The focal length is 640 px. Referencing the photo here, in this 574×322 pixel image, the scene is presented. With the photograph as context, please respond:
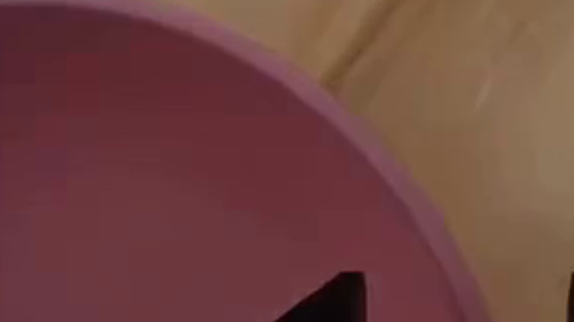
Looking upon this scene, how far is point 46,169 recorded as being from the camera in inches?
6.81

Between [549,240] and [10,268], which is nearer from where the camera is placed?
[549,240]

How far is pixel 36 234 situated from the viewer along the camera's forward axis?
0.178 metres

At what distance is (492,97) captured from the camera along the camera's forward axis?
0.154 metres

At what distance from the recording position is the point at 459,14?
6.18 inches

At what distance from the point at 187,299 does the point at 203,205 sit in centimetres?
2.5

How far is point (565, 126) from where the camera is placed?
0.149m

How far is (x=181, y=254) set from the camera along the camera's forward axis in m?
0.172

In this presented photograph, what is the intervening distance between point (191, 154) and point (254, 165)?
0.016 m

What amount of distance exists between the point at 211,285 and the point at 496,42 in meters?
0.096

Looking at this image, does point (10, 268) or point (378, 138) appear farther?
point (10, 268)

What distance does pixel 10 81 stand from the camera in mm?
159

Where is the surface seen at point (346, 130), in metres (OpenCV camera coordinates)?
(0.015, -0.007, 0.154)

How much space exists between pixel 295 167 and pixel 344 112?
0.059ft

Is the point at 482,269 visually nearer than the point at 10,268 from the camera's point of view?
Yes

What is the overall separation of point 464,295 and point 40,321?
112 millimetres

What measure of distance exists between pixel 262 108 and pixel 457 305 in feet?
0.215

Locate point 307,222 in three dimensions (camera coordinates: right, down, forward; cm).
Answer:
(0.6, 1.6, 16.2)

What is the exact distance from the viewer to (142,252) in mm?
175

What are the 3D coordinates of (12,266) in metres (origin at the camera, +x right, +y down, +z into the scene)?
(-0.069, 0.028, 0.180)

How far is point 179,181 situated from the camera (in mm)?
170
